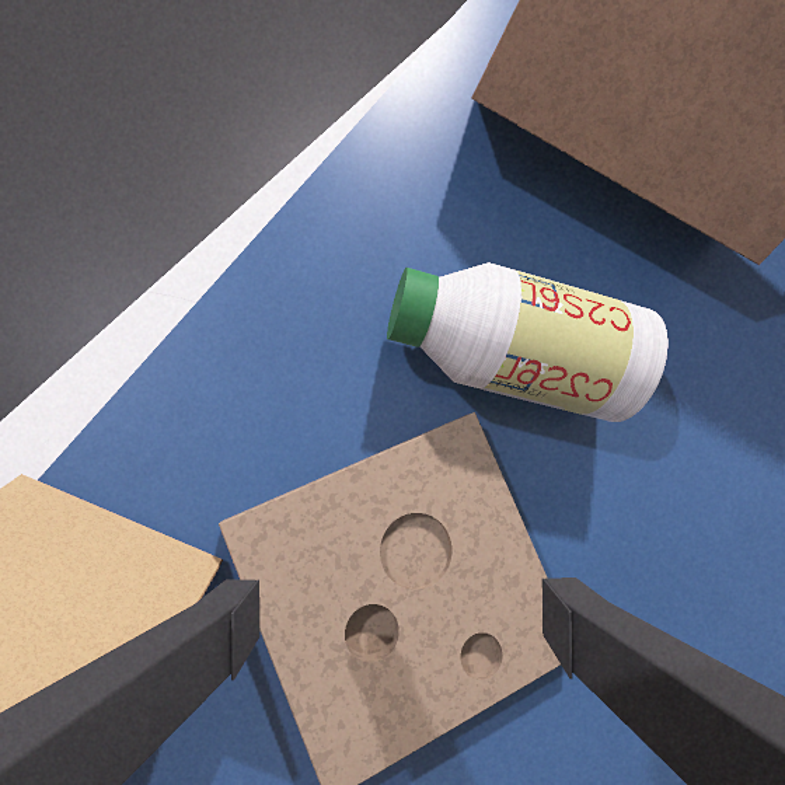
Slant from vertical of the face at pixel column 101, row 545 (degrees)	34
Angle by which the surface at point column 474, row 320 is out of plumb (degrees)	55
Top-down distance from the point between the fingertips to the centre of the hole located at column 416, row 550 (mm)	20
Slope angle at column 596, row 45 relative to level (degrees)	45
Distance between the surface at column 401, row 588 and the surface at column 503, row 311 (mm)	114
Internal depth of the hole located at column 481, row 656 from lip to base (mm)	7
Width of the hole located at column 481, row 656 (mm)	18
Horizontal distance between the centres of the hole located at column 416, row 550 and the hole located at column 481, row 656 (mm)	49
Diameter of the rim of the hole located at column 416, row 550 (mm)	30
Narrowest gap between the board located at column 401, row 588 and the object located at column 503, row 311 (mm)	10
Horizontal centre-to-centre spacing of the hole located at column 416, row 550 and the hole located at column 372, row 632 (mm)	35
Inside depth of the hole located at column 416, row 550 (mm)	4
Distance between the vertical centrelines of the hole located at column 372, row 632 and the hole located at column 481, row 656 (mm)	46
